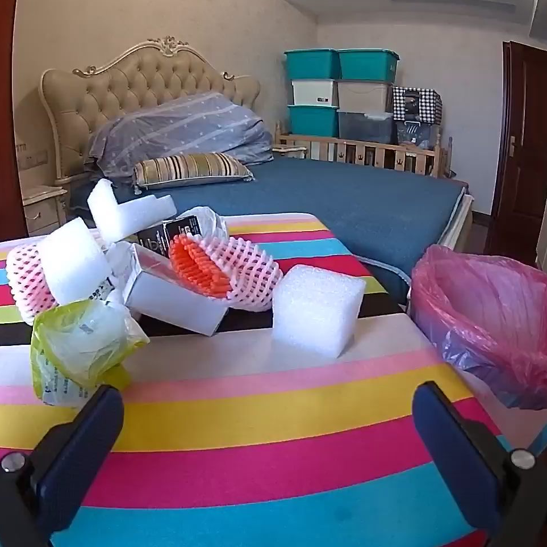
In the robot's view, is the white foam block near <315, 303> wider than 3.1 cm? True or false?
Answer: True.
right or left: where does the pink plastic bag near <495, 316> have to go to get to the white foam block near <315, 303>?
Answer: left
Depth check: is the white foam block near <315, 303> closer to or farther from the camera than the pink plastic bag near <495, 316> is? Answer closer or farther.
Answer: closer
